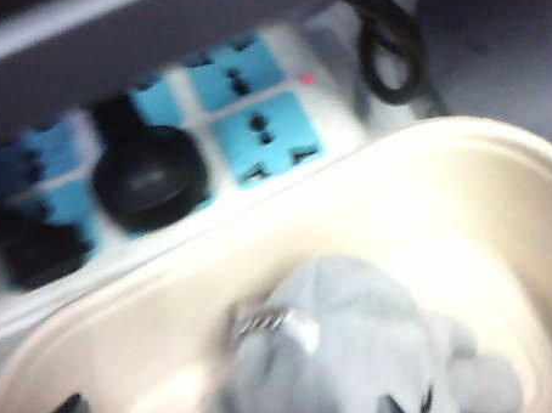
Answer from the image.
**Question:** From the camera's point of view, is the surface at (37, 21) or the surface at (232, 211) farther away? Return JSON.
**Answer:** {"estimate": "surface at (232, 211)"}

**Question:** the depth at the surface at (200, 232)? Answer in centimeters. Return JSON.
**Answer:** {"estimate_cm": 18}

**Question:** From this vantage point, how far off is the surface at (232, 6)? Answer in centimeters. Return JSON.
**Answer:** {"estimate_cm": 8}

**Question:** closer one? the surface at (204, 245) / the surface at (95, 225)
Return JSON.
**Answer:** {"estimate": "surface at (204, 245)"}

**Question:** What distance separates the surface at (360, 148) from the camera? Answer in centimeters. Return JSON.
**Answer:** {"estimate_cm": 17}

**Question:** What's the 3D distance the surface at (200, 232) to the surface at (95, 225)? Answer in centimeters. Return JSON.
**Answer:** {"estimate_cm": 4}

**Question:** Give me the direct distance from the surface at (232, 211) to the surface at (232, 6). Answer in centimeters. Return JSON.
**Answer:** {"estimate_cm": 11}

